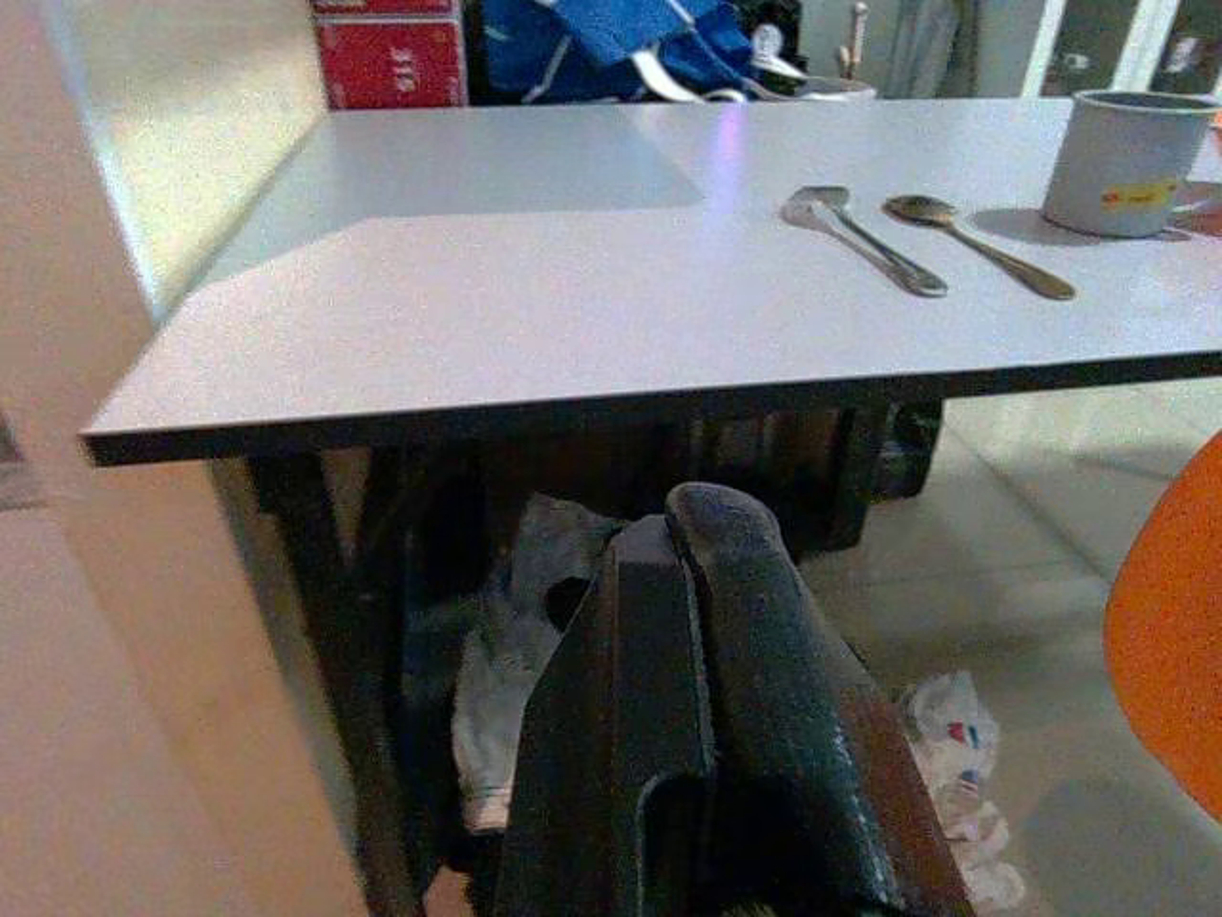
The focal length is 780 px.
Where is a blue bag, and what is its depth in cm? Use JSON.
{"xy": [562, 48], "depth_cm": 95.9}
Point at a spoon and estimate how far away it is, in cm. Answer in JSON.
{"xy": [913, 209], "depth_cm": 53.4}
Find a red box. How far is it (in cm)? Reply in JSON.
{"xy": [388, 62], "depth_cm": 86.8}
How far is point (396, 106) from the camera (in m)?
0.89
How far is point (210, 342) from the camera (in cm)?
35.1
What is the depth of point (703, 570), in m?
0.08
